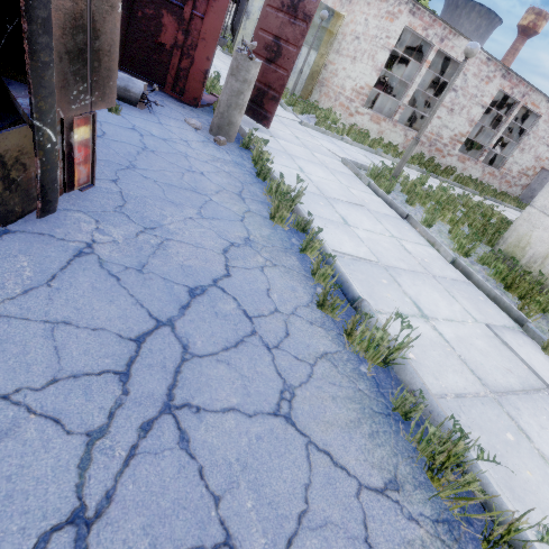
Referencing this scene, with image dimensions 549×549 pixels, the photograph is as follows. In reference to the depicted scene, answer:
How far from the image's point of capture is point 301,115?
13273 millimetres

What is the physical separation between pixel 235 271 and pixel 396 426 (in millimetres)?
1791

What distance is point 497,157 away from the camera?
34134 millimetres

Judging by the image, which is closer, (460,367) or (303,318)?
(303,318)

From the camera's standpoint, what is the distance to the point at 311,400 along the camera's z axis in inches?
95.7

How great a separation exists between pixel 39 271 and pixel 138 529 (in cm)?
167

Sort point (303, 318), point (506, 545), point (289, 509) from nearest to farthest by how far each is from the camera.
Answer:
point (289, 509)
point (506, 545)
point (303, 318)

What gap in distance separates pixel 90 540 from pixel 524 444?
3.21 metres

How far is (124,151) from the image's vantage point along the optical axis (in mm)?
4365

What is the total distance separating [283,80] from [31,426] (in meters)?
8.06

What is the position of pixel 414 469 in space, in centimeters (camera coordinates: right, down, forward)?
(89, 124, 232)

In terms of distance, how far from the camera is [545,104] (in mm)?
17516

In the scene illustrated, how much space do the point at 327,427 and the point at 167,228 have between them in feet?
7.28

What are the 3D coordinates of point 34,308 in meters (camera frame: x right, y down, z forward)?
(-1.40, 0.19, 2.13)

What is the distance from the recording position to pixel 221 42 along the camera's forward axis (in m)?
24.0

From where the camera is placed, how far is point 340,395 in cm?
257

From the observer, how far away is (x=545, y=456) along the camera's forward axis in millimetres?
2969

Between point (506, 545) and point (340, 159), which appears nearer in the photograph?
point (506, 545)

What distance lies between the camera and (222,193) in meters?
4.55

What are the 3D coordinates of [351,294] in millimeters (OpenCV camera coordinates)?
(782, 199, 3618)

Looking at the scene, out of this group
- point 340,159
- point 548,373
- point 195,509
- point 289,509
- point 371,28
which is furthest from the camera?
point 371,28

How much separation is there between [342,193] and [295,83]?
32.4 ft
